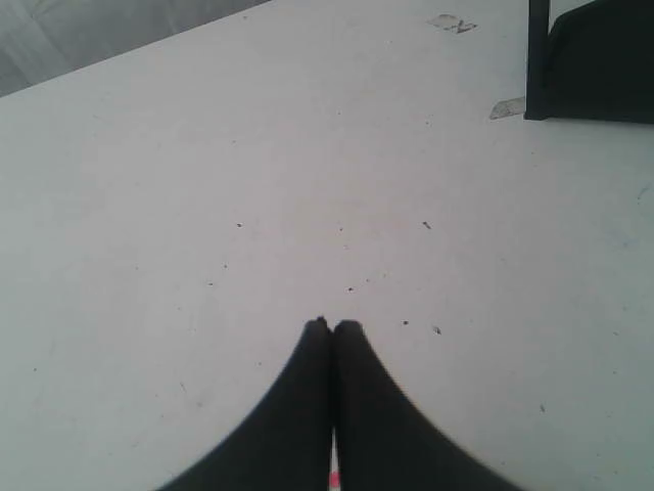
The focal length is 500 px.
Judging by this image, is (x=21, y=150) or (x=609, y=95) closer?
(x=609, y=95)

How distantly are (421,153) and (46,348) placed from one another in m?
0.308

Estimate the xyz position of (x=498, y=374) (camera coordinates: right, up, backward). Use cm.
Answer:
(8.7, -7.6, -25.4)

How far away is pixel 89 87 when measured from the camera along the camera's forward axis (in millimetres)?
628

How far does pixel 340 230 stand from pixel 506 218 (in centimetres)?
11.2

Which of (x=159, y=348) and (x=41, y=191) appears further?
(x=41, y=191)

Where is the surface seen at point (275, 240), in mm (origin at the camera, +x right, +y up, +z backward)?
(-37, -13, -369)

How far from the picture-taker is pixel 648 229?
302 mm

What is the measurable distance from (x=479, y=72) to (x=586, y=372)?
30.7cm

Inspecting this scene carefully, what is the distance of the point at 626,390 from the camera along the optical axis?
0.234 meters

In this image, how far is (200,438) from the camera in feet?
0.873

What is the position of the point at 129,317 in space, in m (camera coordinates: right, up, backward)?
(-0.136, -0.066, -0.350)

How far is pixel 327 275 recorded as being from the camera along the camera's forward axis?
1.093ft

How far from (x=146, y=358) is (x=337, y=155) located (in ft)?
0.713

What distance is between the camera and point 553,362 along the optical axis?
0.252 metres

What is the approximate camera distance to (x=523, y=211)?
0.334 metres

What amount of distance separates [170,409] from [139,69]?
18.96 inches

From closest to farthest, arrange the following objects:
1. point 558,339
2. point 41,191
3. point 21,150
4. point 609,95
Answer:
point 558,339 < point 609,95 < point 41,191 < point 21,150

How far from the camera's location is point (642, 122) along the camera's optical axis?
14.48 inches

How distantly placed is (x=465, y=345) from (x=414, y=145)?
0.630ft

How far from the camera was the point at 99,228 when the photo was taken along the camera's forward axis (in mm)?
433

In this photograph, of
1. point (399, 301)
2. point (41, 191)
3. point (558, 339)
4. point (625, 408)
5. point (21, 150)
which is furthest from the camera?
point (21, 150)

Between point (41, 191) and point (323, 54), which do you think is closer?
point (41, 191)
